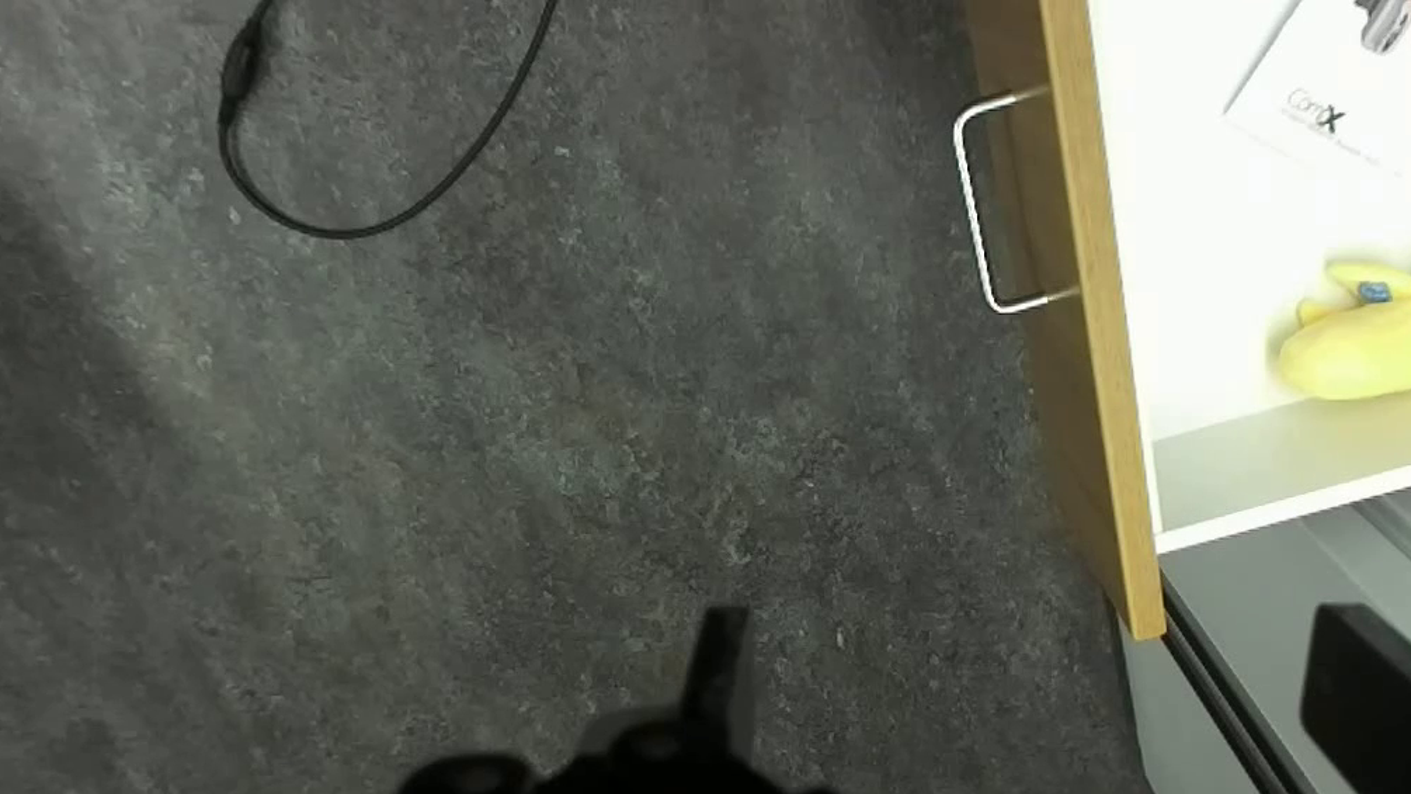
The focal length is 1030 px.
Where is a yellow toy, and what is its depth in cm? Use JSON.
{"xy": [1397, 330], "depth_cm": 56.1}
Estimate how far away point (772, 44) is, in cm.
121.2
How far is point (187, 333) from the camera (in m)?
1.33
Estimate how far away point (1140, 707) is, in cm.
176.0
